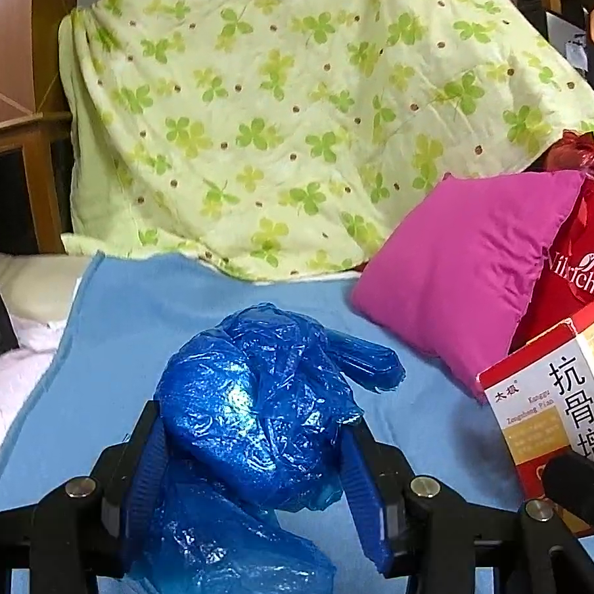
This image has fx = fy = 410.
Input: Which one is the better candidate to cover up the other by being placed over it, the blue plastic bag near (256, 397) or the magenta pillow near (450, 284)?
Output: the magenta pillow
Input: If a gripper is opened to exactly fit the magenta pillow near (450, 284) and then used on the blue plastic bag near (256, 397), would the opening be too narrow or too wide?
Output: too wide
